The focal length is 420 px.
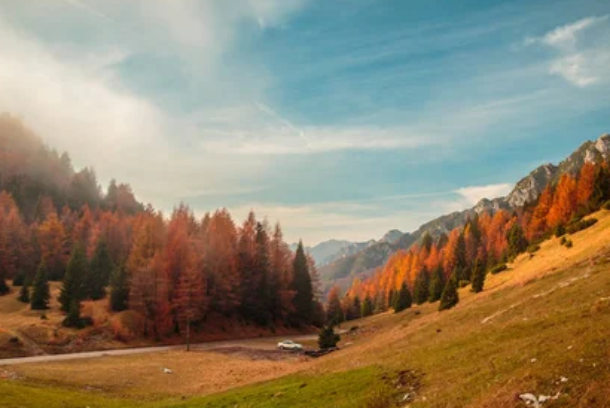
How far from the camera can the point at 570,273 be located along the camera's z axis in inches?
1621

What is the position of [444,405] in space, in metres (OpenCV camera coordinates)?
(5.86, 8.55, 18.93)

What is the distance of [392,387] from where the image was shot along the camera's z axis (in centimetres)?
2565

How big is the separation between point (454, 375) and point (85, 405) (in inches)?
1306

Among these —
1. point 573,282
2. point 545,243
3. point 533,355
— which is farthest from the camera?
point 545,243

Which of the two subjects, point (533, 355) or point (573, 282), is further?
point (573, 282)

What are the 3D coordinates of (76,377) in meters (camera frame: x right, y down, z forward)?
(-28.17, 21.20, 51.60)

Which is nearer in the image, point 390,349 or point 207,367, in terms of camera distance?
point 390,349

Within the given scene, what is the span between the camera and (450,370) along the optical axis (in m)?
25.2

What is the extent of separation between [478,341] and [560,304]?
6.68 metres

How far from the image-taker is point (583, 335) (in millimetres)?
21147

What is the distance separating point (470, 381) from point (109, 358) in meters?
61.9

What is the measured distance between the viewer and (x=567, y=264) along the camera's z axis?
46539mm

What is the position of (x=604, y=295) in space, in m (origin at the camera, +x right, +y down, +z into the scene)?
(18.74, 5.68, 28.15)

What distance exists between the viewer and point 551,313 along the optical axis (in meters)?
29.3

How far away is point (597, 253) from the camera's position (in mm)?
42634

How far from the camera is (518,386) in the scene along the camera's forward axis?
16861mm

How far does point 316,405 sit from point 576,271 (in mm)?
28341

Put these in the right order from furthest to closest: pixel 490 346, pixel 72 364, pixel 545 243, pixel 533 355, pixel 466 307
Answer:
pixel 545 243
pixel 72 364
pixel 466 307
pixel 490 346
pixel 533 355

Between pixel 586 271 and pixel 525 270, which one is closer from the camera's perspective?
pixel 586 271

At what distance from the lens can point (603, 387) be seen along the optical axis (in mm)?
14595

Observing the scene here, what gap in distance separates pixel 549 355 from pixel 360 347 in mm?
32842

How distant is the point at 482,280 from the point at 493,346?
1856 inches
